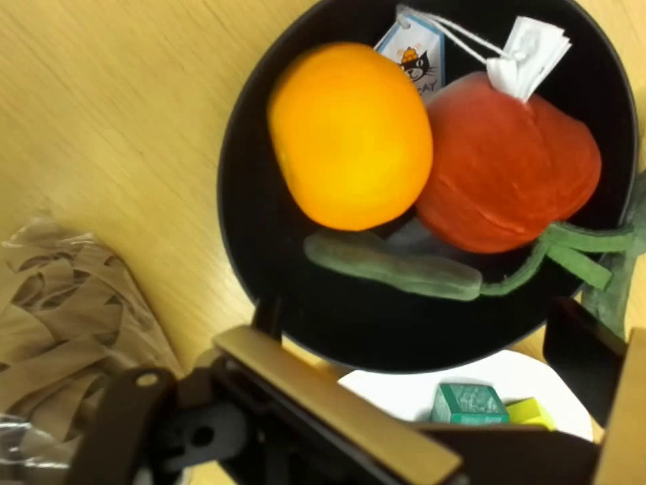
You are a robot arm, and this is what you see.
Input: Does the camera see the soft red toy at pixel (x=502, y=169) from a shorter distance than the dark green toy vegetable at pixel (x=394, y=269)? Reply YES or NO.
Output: YES.
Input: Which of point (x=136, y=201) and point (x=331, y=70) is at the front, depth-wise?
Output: point (x=331, y=70)
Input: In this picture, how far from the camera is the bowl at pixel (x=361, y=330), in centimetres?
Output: 25.1
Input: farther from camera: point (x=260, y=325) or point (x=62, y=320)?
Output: point (x=62, y=320)
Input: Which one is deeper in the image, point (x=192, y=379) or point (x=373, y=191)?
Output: point (x=373, y=191)
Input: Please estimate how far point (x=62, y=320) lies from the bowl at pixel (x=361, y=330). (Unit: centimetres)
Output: 13.8
